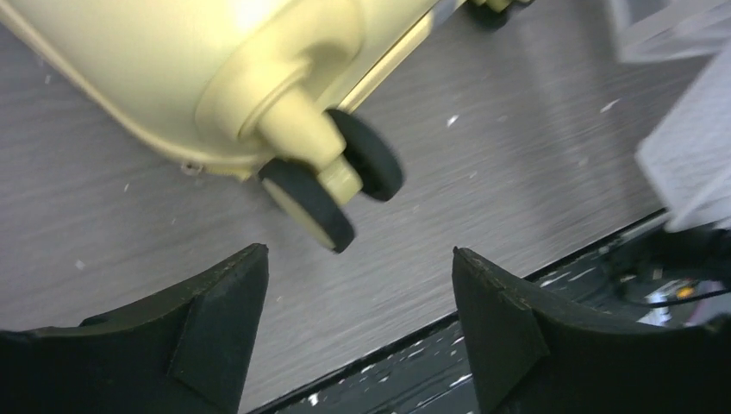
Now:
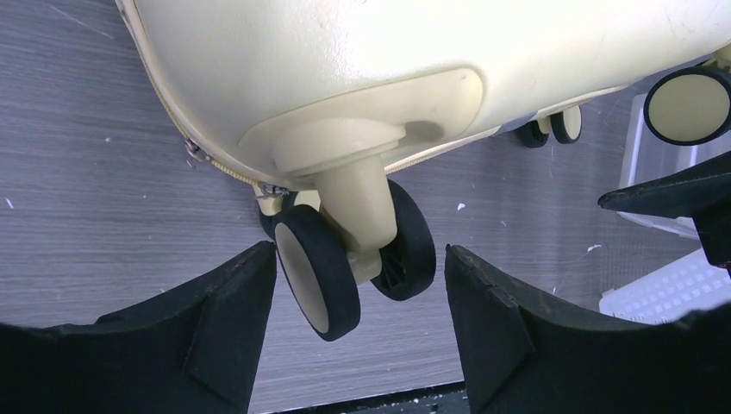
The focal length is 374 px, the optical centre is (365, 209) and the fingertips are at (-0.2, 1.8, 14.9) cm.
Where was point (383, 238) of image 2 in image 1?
[331, 151]
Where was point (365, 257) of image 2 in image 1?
[330, 172]
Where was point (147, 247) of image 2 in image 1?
[193, 260]
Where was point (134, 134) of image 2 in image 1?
[144, 174]
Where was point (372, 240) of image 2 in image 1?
[322, 155]
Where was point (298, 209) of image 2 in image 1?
[269, 164]
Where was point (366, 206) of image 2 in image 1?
[302, 131]
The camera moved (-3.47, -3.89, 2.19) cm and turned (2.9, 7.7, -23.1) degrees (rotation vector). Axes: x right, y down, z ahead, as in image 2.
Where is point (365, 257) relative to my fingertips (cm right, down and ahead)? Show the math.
Same point in image 1: (330, 172)
Lens distortion: small
Without the rotation = (330, 172) rotated by (-2.9, -7.7, 23.1) degrees = (294, 169)
Parallax in y = 169 − 257 = -88 px
Pixels from centre = 169 − 209 = -40 px
Depth = (focal length × move down − pixels from centre × move ahead) ÷ parallax = (374 × (-3.89) − (-40) × 2.19) ÷ (-88) = (-1454.86 − (-87.6)) ÷ (-88) = -1367.26 ÷ (-88) = 15.5 cm
Right of the camera = (x − centre x) × depth ÷ focal length = (365 − 365) × 15.5 ÷ 374 = 0.0 cm
Down from the camera = (y − centre y) × depth ÷ focal length = (257 − 209) × 15.5 ÷ 374 = 2.0 cm
Offset = (right, down, depth) − fingertips = (0.0, 2.0, 15.5) − (-0.2, 1.8, 14.9) = (0.2, 0.2, 0.6) cm
If I closed now, would that point be between the fingertips? yes
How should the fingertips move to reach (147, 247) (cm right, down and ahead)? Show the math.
Same point in image 1: (193, 260)
Lens distortion: small
Without the rotation = (193, 260) rotated by (-2.9, -7.7, 23.1) degrees = (117, 195)
Parallax in y = 195 − 247 = -52 px
Pixels from centre = 195 − 209 = -14 px
Depth = (focal length × move down − pixels from centre × move ahead) ÷ parallax = (374 × (-3.89) − (-14) × 2.19) ÷ (-52) = (-1454.86 − (-30.66)) ÷ (-52) = -1424.2 ÷ (-52) = 27.4 cm
Right of the camera = (x − centre x) × depth ÷ focal length = (147 − 365) × 27.4 ÷ 374 = -16.0 cm
Down from the camera = (y − centre y) × depth ÷ focal length = (247 − 209) × 27.4 ÷ 374 = 2.8 cm
Offset = (right, down, depth) − fingertips = (-16.0, 2.8, 27.4) − (-0.2, 1.8, 14.9) = (-15.8, 1.0, 12.5) cm
If I closed now, would that point be between the fingertips? no
